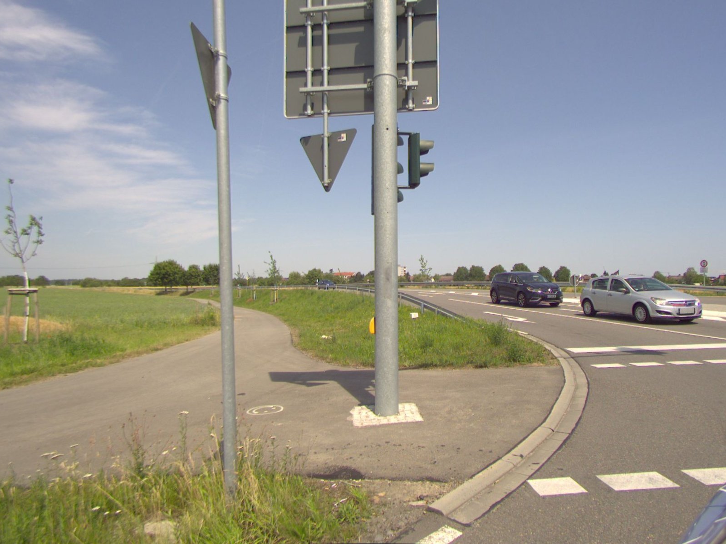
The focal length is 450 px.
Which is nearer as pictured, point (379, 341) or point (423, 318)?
point (379, 341)

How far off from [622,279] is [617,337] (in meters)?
5.25

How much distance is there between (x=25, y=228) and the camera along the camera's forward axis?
547 inches

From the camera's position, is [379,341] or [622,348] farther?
[379,341]

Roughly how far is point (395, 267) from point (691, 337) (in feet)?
29.7

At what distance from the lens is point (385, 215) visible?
5.14 metres

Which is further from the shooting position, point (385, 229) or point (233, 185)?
point (385, 229)

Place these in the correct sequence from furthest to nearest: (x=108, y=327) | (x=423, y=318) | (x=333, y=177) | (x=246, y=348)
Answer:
1. (x=108, y=327)
2. (x=423, y=318)
3. (x=246, y=348)
4. (x=333, y=177)

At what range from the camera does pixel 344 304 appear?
29.9 metres

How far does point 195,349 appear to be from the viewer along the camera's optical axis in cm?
1208

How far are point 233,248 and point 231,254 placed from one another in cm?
5

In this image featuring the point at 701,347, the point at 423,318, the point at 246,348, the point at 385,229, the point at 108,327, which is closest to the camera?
the point at 385,229

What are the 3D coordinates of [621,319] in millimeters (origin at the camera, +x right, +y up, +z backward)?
(8413, -1498, -14509)

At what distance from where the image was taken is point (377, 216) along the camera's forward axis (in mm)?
5162

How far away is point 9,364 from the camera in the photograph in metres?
8.97

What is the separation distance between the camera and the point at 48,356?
405 inches

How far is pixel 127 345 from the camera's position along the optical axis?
12.9 metres

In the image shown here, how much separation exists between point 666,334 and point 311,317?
21.3 metres

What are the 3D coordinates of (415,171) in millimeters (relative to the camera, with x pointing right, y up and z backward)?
(613, 1117, -5184)

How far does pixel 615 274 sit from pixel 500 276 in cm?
857

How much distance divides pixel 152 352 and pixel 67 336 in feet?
7.25

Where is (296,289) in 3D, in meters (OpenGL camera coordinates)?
(-8.34, -2.05, -56.58)

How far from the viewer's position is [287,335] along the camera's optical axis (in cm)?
1540
